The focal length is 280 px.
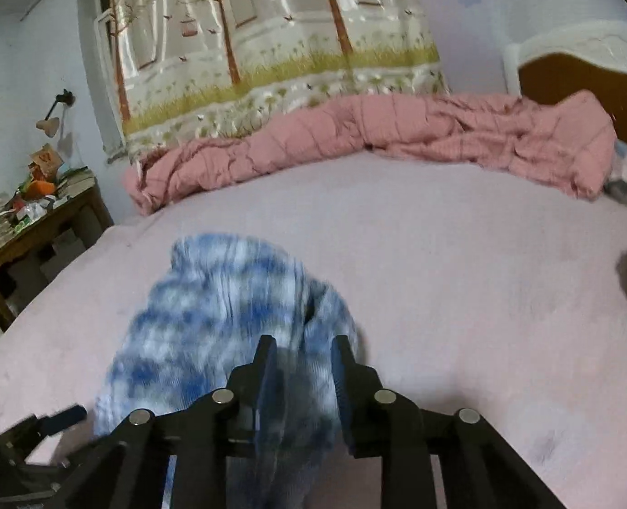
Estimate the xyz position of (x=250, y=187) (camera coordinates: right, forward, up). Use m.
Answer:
(-0.183, 0.786, 0.198)

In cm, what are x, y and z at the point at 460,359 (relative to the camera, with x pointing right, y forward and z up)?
(11.3, 18.0, -7.8)

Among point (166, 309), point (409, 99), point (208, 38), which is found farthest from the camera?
point (208, 38)

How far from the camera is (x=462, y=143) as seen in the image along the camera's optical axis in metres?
0.582

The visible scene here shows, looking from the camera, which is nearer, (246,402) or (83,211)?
(246,402)

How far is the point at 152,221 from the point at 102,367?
631mm

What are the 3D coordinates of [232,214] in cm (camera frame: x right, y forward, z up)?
(-18.1, 60.8, 9.2)

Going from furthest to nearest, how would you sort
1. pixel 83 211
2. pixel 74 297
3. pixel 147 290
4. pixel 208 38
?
pixel 83 211 > pixel 208 38 > pixel 74 297 > pixel 147 290

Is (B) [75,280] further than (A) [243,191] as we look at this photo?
No

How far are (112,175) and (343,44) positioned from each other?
4.348ft

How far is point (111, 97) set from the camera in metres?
1.106

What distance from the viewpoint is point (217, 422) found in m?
0.061

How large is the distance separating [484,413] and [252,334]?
0.525 feet

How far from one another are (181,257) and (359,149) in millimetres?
783

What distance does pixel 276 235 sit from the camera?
0.453m

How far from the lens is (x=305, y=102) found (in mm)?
963

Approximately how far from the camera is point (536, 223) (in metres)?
0.309

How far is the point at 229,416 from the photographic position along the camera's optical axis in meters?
0.066

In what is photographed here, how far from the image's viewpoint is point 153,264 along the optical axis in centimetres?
47.3

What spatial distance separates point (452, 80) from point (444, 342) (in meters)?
1.291

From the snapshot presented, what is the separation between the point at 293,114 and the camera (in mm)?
894

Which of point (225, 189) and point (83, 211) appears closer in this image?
point (225, 189)

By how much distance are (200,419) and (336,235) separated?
0.359 metres
